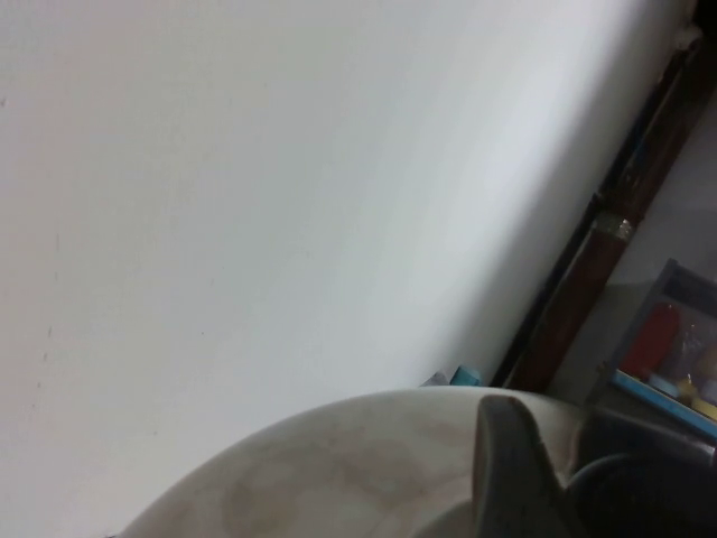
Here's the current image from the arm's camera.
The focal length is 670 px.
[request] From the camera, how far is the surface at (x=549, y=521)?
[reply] 2.9 in
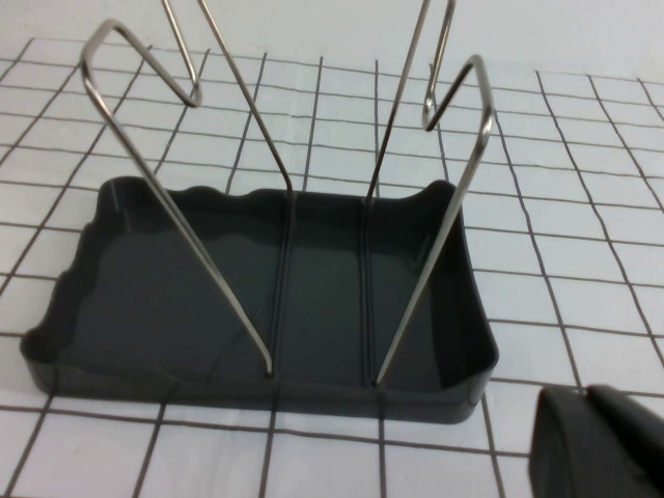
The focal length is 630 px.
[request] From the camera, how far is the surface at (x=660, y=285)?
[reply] 14.7 in
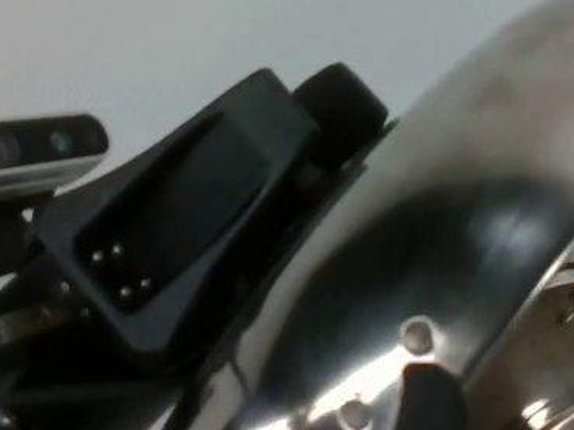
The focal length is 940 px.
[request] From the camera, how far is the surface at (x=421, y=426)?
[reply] 3.8 in
